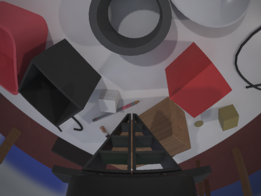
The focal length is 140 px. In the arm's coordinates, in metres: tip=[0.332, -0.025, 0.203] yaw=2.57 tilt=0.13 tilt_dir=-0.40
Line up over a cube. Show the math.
Cube: pixel (109, 100)
Spot straight below the gripper: (140, 62)
Gap right in the picture ≈ -0.051 m
Gap up in the picture ≈ -0.061 m
Picture right, in the arm's axes = (cos(yaw), sin(yaw)) = (cos(2.57), sin(2.57)) = (-0.841, 0.541)
Picture up, in the arm's axes = (-sin(yaw), cos(yaw)) = (-0.541, -0.841)
Move = gap right * picture right + gap up * picture up = -0.051 * (-0.841, 0.541) + (-0.061) * (-0.541, -0.841) = (0.076, 0.024) m
Target = tip + move = (0.332, -0.025) + (0.076, 0.024) = (0.408, -0.001) m
Length of the move = sqrt(0.076^2 + 0.024^2) = 0.080 m
Lined up to begin with (within 0.02 m)? 0.080 >= 0.02, so no
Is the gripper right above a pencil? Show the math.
Pencil: pixel (118, 110)
Spot straight below the gripper: (140, 62)
Gap right in the picture ≈ -0.041 m
Gap up in the picture ≈ -0.106 m
Picture right, in the arm's axes = (cos(yaw), sin(yaw)) = (cos(2.57), sin(2.57)) = (-0.841, 0.541)
Picture up, in the arm's axes = (-sin(yaw), cos(yaw)) = (-0.541, -0.841)
Move = gap right * picture right + gap up * picture up = -0.041 * (-0.841, 0.541) + (-0.106) * (-0.541, -0.841) = (0.092, 0.067) m
Target = tip + move = (0.332, -0.025) + (0.092, 0.067) = (0.424, 0.042) m
Length of the move = sqrt(0.092^2 + 0.067^2) = 0.114 m
Lined up (within 0.02 m)? 0.114 >= 0.02, so no
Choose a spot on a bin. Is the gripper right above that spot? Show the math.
Bin: pixel (64, 77)
Spot straight below the gripper: (140, 62)
Gap right in the picture ≈ -0.100 m
Gap up in the picture ≈ 0.004 m
Picture right, in the arm's axes = (cos(yaw), sin(yaw)) = (cos(2.57), sin(2.57)) = (-0.841, 0.541)
Picture up, in the arm's axes = (-sin(yaw), cos(yaw)) = (-0.541, -0.841)
Move = gap right * picture right + gap up * picture up = -0.100 * (-0.841, 0.541) + 0.004 * (-0.541, -0.841) = (0.082, -0.057) m
Target = tip + move = (0.332, -0.025) + (0.082, -0.057) = (0.414, -0.082) m
Length of the move = sqrt(0.082^2 + (-0.057)^2) = 0.100 m
Lined up (within 0.02 m)? 0.100 >= 0.02, so no
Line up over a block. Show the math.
Block: pixel (195, 81)
Spot straight below the gripper: (140, 62)
Gap right in the picture ≈ 0.067 m
Gap up in the picture ≈ 0.017 m (measured in the arm's xy plane; from this camera angle, the point appears below the landing spot)
Picture right, in the arm's axes = (cos(yaw), sin(yaw)) = (cos(2.57), sin(2.57)) = (-0.841, 0.541)
Picture up, in the arm's axes = (-sin(yaw), cos(yaw)) = (-0.541, -0.841)
Move = gap right * picture right + gap up * picture up = 0.067 * (-0.841, 0.541) + 0.017 * (-0.541, -0.841) = (-0.066, 0.022) m
Target = tip + move = (0.332, -0.025) + (-0.066, 0.022) = (0.266, -0.003) m
Length of the move = sqrt((-0.066)^2 + 0.022^2) = 0.070 m
Lined up to begin with (within 0.02 m)? 0.070 >= 0.02, so no
